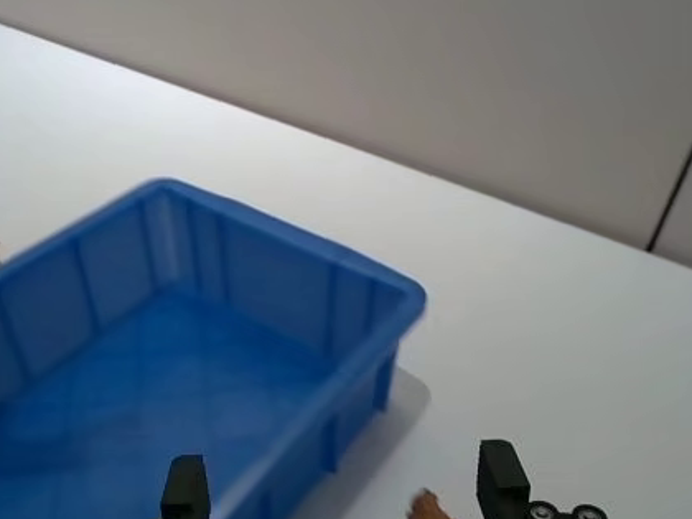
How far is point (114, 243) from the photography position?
35.3 cm

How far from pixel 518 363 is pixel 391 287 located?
0.113 m

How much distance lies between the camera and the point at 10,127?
57.2 centimetres

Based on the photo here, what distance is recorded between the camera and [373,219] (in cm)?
49.2

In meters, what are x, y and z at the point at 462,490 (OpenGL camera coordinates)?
(0.056, -0.112, -0.308)

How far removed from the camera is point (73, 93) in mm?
631

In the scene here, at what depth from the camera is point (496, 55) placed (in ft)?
1.579

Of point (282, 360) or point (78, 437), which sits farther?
point (282, 360)

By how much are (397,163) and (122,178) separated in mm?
230

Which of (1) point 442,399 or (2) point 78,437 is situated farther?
(1) point 442,399

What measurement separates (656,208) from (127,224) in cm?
35.8

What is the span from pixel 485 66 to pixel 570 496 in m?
0.313

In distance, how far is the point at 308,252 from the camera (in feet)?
1.092

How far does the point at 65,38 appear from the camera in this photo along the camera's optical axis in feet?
2.397

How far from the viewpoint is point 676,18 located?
407mm

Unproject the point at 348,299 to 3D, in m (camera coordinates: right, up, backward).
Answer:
(0.001, -0.021, -0.333)

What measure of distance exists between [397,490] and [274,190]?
0.922ft

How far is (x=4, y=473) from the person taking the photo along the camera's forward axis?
291mm

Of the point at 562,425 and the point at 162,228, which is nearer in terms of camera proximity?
the point at 562,425

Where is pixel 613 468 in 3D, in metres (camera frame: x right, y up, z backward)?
(0.135, -0.106, -0.325)

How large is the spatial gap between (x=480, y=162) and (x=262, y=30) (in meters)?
0.228

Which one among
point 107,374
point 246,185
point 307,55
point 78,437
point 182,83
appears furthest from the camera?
point 182,83

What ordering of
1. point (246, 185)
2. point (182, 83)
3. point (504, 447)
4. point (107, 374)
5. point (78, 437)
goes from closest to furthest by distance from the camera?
point (504, 447) → point (78, 437) → point (107, 374) → point (246, 185) → point (182, 83)
